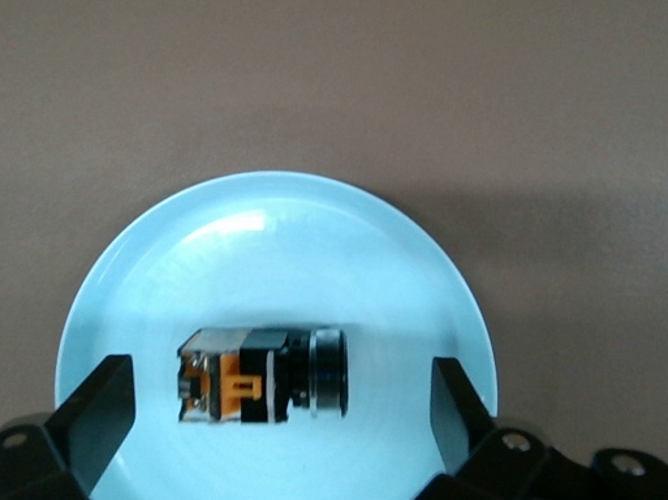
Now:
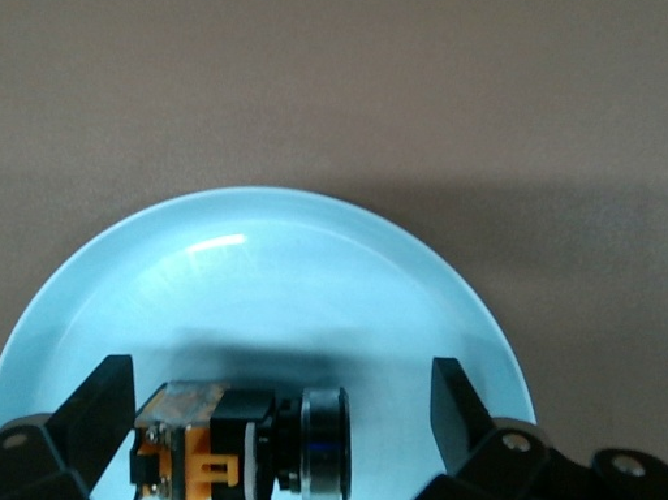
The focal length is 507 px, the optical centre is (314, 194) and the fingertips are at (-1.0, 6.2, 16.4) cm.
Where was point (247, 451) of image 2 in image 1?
[268, 373]
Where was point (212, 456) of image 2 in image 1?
[241, 376]
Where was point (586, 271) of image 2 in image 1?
[543, 257]
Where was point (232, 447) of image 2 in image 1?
[257, 369]
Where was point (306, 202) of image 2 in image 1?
[314, 184]
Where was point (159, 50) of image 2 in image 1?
[193, 61]
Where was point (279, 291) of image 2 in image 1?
[292, 255]
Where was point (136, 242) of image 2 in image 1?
[175, 217]
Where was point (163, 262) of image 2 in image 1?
[197, 233]
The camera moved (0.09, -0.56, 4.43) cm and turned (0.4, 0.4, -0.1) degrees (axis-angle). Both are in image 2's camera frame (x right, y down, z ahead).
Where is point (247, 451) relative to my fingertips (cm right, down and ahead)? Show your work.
In image 1: (268, 373)
Lens distortion: small
With the camera's turn undone = (268, 373) rotated by (-0.4, -0.4, 0.1) degrees = (264, 377)
Shift in y = 377 − 451 = -74 px
Pixels from centre = 377 − 194 = 183 px
Depth = (focal length × move down − pixels from centre × move ahead) / shift = (507 × (-0.56) − 183 × 4.43) / (-74) = (-283.92 − 810.69) / (-74) = -1094.61 / (-74) = 14.8 cm
Right of the camera = (x − centre x) × depth / focal length = (247 − 314) × 14.8 / 507 = -2.0 cm
Down from the camera = (y − centre y) × depth / focal length = (451 − 194) × 14.8 / 507 = 7.5 cm
Offset = (right, down, depth) − fingertips = (-2.0, 7.5, 14.8) − (-1.0, 6.2, 16.4) = (-1.0, 1.3, -1.6) cm
Between the fingers? maybe
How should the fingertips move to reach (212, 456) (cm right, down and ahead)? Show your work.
In image 1: (241, 376)
Lens distortion: small
With the camera's turn undone = (241, 376) rotated by (-0.4, -0.4, 0.1) degrees = (237, 380)
Shift in y = 380 − 456 = -76 px
Pixels from centre = 380 − 194 = 186 px
Depth = (focal length × move down − pixels from centre × move ahead) / shift = (507 × (-0.56) − 186 × 4.43) / (-76) = (-283.92 − 823.98) / (-76) = -1107.9 / (-76) = 14.6 cm
Right of the camera = (x − centre x) × depth / focal length = (212 − 314) × 14.6 / 507 = -2.9 cm
Down from the camera = (y − centre y) × depth / focal length = (456 − 194) × 14.6 / 507 = 7.5 cm
Offset = (right, down, depth) − fingertips = (-2.9, 7.5, 14.6) − (-1.0, 6.2, 16.4) = (-1.9, 1.3, -1.8) cm
Between the fingers? maybe
